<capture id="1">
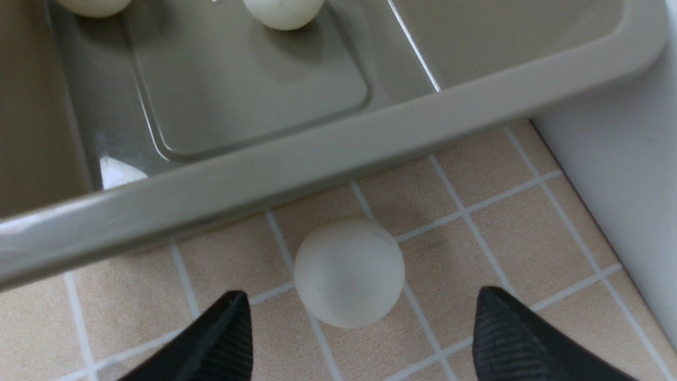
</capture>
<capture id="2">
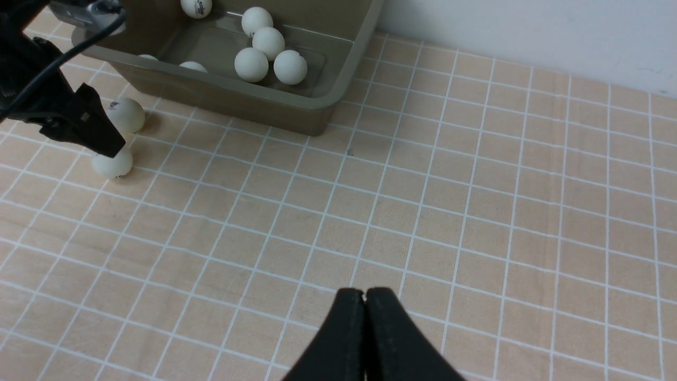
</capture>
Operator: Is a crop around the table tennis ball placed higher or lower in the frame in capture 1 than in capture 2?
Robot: lower
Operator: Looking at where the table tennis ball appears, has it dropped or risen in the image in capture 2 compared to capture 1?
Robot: risen
